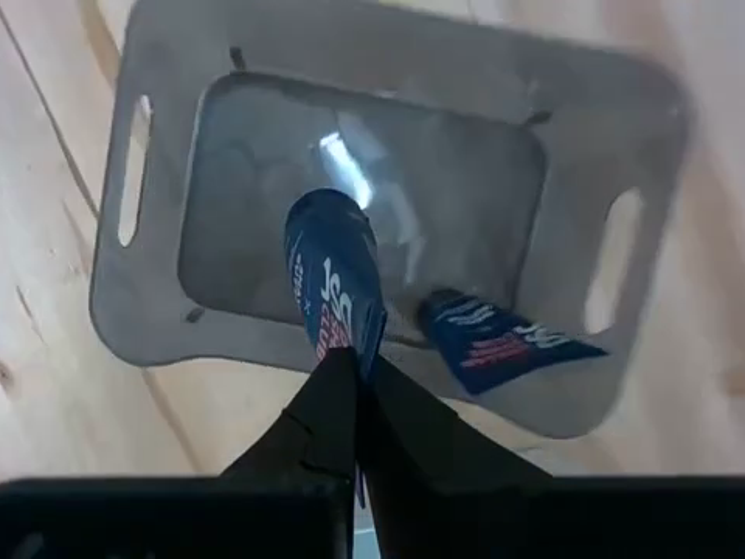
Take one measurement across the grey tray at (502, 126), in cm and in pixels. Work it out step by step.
Physical span ≈ 28.2 cm
Opposite edges: (110, 158), (656, 253)
Apparent span = √((656 − 110)² + (253 − 158)²) = 554 px
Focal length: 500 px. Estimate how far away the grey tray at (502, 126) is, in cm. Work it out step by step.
Distance from the camera = focal length × physical span ÷ apparent span = 500 × 28.2 ÷ 554 = 25.5 cm
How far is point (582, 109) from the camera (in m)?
0.25
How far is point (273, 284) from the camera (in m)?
0.26
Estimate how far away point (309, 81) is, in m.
0.24
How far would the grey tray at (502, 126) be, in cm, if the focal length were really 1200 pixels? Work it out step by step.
Distance from the camera = focal length × physical span ÷ apparent span = 1200 × 28.2 ÷ 554 = 61.1 cm
